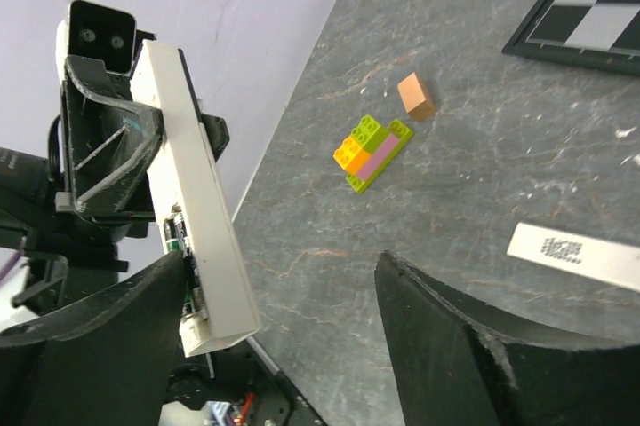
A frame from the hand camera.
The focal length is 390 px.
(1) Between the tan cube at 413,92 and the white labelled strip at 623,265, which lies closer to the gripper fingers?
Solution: The white labelled strip.
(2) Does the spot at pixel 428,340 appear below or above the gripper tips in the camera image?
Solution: Below.
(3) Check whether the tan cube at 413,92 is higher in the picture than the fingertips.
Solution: Yes.
